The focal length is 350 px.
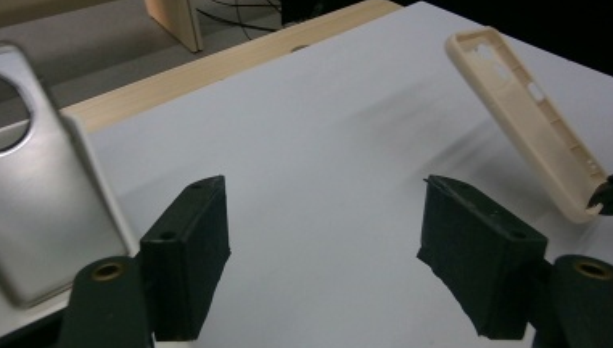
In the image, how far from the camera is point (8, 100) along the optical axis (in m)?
1.46

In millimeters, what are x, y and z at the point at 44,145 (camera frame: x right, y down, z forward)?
(-177, -19, 229)

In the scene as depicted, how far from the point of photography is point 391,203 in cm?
31.4

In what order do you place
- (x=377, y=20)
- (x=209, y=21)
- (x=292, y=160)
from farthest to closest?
(x=209, y=21) → (x=377, y=20) → (x=292, y=160)

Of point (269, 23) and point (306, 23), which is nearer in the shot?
point (306, 23)

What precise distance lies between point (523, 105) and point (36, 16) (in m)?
1.62

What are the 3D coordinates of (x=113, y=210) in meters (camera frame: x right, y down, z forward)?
(-0.141, 0.026, 0.249)

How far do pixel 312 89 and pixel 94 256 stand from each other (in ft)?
0.95

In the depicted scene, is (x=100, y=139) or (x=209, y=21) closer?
(x=100, y=139)

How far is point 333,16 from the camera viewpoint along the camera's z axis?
60.7 cm

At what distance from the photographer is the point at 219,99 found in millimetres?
408

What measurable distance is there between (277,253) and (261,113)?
0.580 feet

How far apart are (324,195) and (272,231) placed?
59 mm

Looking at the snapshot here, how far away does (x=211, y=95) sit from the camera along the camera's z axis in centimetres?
41.3

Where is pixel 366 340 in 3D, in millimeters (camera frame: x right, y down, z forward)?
(40, 112, 235)

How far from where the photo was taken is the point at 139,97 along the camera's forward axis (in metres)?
0.44

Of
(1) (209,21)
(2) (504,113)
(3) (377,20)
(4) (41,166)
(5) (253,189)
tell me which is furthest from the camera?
(1) (209,21)

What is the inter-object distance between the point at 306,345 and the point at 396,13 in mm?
525

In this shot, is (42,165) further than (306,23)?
No

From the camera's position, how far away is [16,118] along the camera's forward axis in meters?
1.39

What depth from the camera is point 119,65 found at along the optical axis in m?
1.65

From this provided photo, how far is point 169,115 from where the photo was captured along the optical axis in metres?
0.39

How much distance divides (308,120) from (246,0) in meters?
2.05
